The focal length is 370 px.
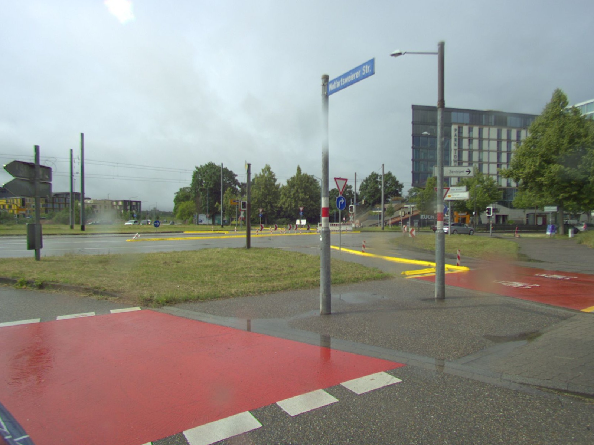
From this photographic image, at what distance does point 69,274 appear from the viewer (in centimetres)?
820

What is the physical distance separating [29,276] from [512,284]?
35.1 feet

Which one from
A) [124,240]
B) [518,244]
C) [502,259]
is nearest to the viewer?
[502,259]

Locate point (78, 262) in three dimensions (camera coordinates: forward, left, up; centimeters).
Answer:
(1066, 639, -114)

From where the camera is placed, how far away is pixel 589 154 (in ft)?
114

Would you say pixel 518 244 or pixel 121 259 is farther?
pixel 518 244

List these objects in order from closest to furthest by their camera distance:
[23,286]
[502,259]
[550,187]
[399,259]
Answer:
[23,286] < [399,259] < [502,259] < [550,187]

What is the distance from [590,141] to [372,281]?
38.4 metres

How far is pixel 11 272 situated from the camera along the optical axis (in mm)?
8493

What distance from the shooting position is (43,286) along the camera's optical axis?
24.6 feet

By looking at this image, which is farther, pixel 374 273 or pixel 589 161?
pixel 589 161

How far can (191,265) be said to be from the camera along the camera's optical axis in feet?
34.1

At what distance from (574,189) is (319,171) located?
3968 centimetres

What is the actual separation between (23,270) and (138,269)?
259 cm

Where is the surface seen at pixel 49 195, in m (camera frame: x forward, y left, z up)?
(11.41, 7.80, 0.83)

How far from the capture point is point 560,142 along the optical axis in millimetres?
36124

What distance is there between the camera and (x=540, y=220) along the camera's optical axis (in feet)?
226

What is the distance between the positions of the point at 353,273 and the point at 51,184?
9.81 m

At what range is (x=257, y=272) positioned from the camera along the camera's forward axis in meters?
8.98

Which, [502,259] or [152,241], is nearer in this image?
[502,259]

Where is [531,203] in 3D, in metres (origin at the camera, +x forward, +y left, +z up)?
(54.78, -33.87, 2.73)

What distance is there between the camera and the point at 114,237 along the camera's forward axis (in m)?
25.2

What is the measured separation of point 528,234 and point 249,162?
38360 mm
